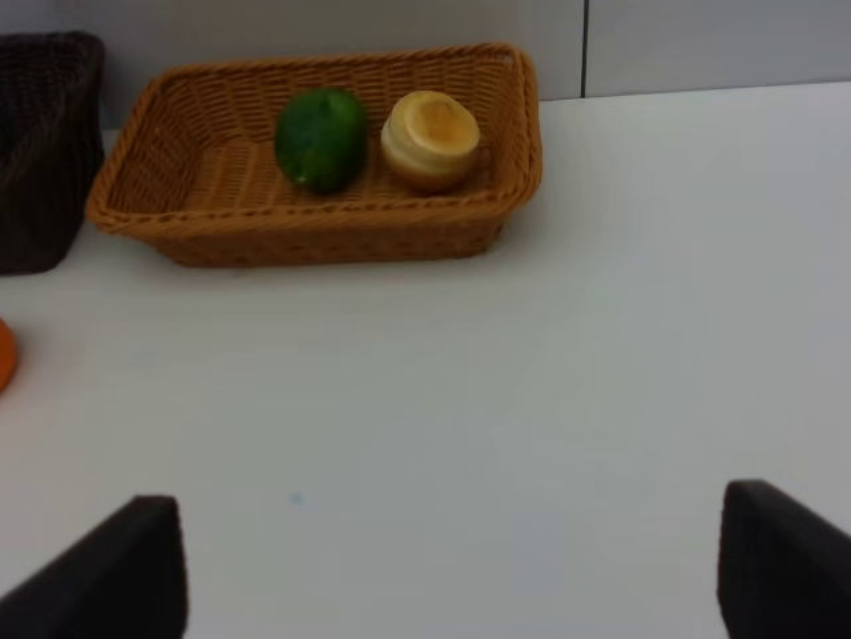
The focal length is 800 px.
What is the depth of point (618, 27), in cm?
61.7
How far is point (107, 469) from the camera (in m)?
0.462
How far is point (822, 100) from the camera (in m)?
0.627
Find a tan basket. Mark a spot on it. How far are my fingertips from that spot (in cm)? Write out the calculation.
Where the fingertips would meet: pixel (454, 530), depth ≈ 12.0 cm
Tan basket: pixel (318, 228), depth ≈ 49.2 cm
Ahead = object depth - fingertip depth = 49.2 - 12.0 = 37.2 cm
Right of the fingertips ≈ -6.9 cm
Down from the fingertips ≈ -9.0 cm
Total distance = √(ahead² + right² + down²) = √(37.2² + (-6.9)² + (-9.0)²) = 38.9 cm
